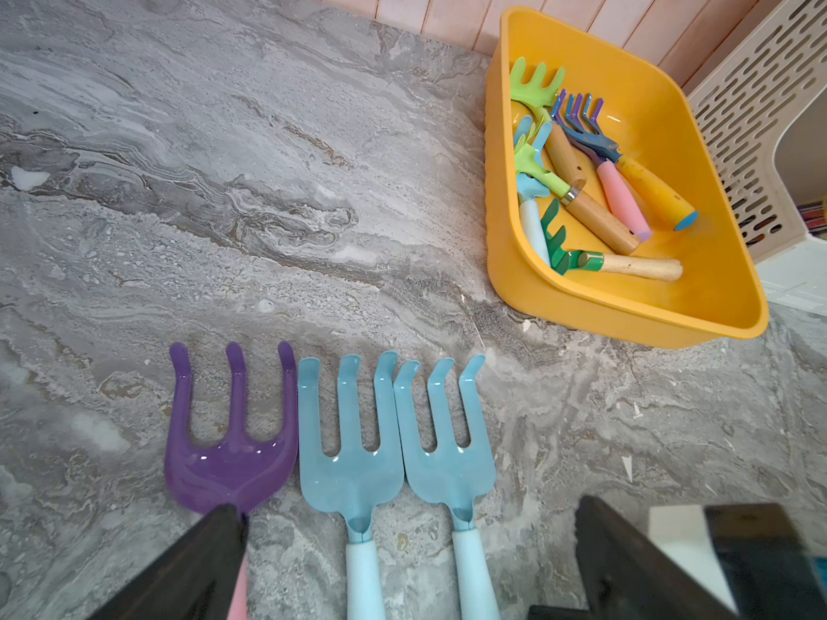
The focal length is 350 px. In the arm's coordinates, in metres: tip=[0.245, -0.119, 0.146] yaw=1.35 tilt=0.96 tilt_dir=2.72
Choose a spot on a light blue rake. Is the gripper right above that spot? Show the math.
Light blue rake: pixel (448, 474)
Spot straight below the gripper: (348, 508)
Gap right in the image ≈ 0.064 m
Gap up in the image ≈ 0.019 m
Image right, in the arm's axes = (cos(yaw), sin(yaw)) = (cos(1.35), sin(1.35)) = (0.219, 0.976)
Image up, in the arm's axes = (-sin(yaw), cos(yaw)) = (-0.976, 0.219)
Move = gap right * image right + gap up * image up = 0.064 * (0.219, 0.976) + 0.019 * (-0.976, 0.219) = (-0.005, 0.067) m
New position = tip + move = (0.245, -0.119) + (-0.005, 0.067) = (0.240, -0.052) m
Length of the move = sqrt((-0.005)^2 + 0.067^2) = 0.067 m
Lined up (within 0.02 m)? 0.067 >= 0.02, so no
